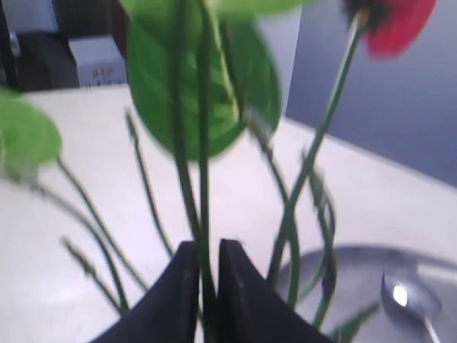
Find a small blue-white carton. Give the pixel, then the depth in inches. No small blue-white carton in view, so I can't say.
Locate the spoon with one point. (410, 302)
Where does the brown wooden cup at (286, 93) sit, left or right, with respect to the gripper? I can't see the brown wooden cup here.
